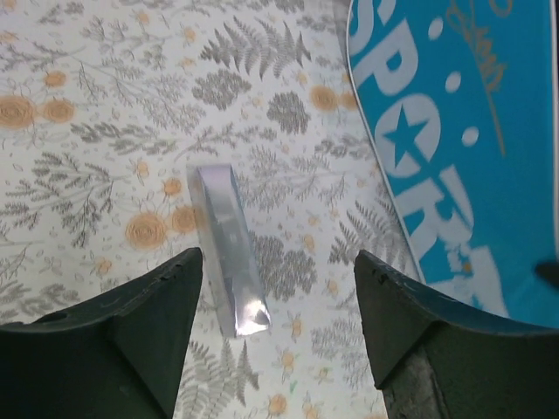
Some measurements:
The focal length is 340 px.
1. How far from the camera would you say the point at (x=445, y=215) is? No need to be exact. Say it as you would aloud.
Thirty-seven centimetres
2. How far from the camera would you say the point at (x=300, y=359) is? No need to be exact. Say it as you would aloud.
Thirty-six centimetres
3. How far from the camera would you say the point at (x=399, y=168) is? No need to be exact. Say it as you would aloud.
Forty-two centimetres
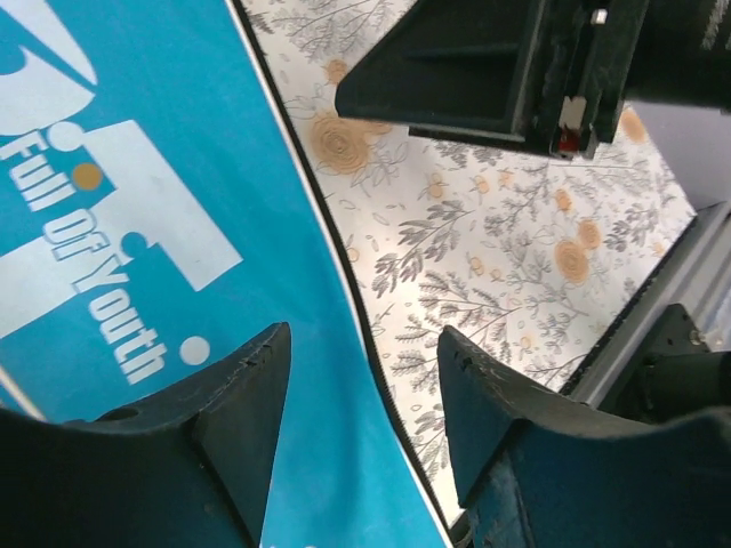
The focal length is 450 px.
4. How far from the camera would you say the point at (x=496, y=311) is? No need to be exact. Say it as you would aloud.
Thirty-two centimetres
5. How far from the camera would you say the point at (x=458, y=38) is? No need to be exact. Say it as you would aloud.
Fifteen centimetres
6. How far from the camera would you say the point at (x=355, y=34) is? No need to be exact. Say it as you would aloud.
Thirty-three centimetres
